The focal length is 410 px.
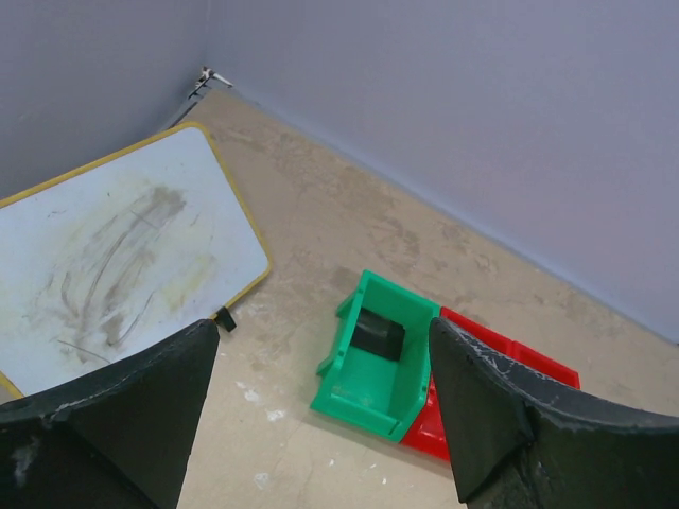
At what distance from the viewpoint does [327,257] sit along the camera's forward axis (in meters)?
0.63

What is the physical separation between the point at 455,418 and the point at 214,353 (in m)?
0.08

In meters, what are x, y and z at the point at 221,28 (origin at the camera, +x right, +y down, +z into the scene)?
(-0.204, -0.380, 0.675)

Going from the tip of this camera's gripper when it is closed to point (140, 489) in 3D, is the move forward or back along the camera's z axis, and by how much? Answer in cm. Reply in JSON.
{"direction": "back", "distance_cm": 5.8}

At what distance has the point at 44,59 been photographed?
0.40 meters

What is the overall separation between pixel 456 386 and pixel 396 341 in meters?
0.49

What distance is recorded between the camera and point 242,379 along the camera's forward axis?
0.50 m

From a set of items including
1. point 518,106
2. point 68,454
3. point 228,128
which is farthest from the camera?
point 228,128

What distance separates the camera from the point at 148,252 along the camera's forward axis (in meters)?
0.44

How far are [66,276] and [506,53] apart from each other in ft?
1.98

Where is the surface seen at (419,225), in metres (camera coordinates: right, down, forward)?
(0.134, -0.059, 0.741)

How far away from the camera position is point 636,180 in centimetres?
65.0

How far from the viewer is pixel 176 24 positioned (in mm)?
593

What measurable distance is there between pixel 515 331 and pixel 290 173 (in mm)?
466

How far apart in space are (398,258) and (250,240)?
0.853 feet

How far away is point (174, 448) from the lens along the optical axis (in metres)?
0.11

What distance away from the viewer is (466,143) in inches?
27.24

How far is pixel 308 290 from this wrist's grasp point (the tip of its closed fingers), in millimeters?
445

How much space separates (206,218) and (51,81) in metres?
0.21

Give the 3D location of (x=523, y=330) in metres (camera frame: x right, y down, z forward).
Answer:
(0.310, 0.125, 0.711)

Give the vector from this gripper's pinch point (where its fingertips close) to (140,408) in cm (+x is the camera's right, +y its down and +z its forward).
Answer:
(-3.7, 0.8, -5.9)

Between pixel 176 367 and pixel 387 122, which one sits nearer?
pixel 176 367

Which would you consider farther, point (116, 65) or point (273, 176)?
point (273, 176)

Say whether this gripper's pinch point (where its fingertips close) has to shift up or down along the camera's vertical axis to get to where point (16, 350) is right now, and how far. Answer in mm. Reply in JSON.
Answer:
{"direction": "down", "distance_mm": 56}

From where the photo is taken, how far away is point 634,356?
2.586ft

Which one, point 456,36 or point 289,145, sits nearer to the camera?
point 456,36

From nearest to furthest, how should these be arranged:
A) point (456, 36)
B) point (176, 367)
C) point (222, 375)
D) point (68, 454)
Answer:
point (68, 454), point (176, 367), point (222, 375), point (456, 36)
